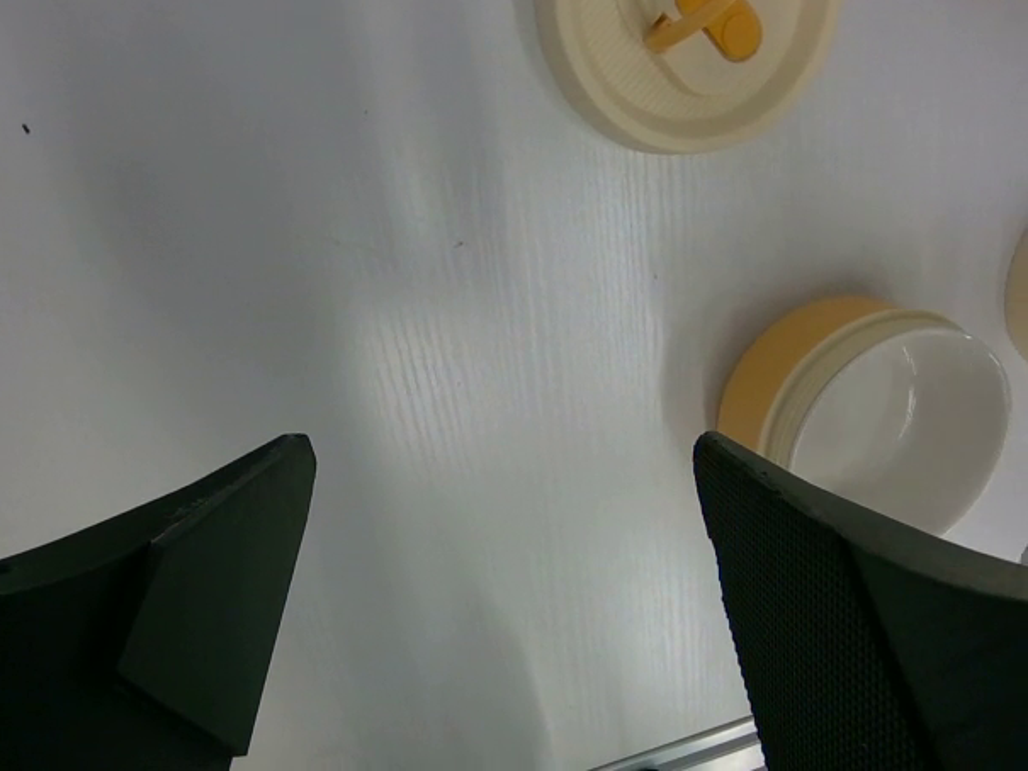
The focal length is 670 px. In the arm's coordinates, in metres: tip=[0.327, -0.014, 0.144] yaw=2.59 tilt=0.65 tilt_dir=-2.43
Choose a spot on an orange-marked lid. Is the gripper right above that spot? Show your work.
Orange-marked lid: at (621, 75)
Going straight down, the gripper lands at: (430, 333)
Offset right in the image: about 0.072 m
Offset up in the image: about 0.097 m
Image right, in the arm's axes = (cos(yaw), sin(yaw)) = (cos(2.59), sin(2.59)) = (-0.852, 0.524)
Image up, in the arm's axes = (-sin(yaw), cos(yaw)) = (-0.524, -0.852)
Move = offset right * image right + offset up * image up = 0.072 * (-0.852, 0.524) + 0.097 * (-0.524, -0.852) = (-0.112, -0.045) m
New position = tip + move = (0.327, -0.014) + (-0.112, -0.045) = (0.215, -0.059) m
Distance to move = sqrt((-0.112)^2 + (-0.045)^2) = 0.121 m
Lined up (within 0.02 m)? 0.121 >= 0.02, so no
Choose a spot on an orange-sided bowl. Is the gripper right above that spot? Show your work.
Orange-sided bowl: at (756, 389)
Going straight down, the gripper lands at: (430, 333)
Offset right in the image: about 0.136 m
Offset up in the image: about -0.027 m
Image right, in the arm's axes = (cos(yaw), sin(yaw)) = (cos(2.59), sin(2.59)) = (-0.852, 0.524)
Image up, in the arm's axes = (-sin(yaw), cos(yaw)) = (-0.524, -0.852)
Move = offset right * image right + offset up * image up = 0.136 * (-0.852, 0.524) + (-0.027) * (-0.524, -0.852) = (-0.102, 0.094) m
New position = tip + move = (0.327, -0.014) + (-0.102, 0.094) = (0.225, 0.080) m
Distance to move = sqrt((-0.102)^2 + 0.094^2) = 0.139 m
Lined up (within 0.02 m)? 0.139 >= 0.02, so no
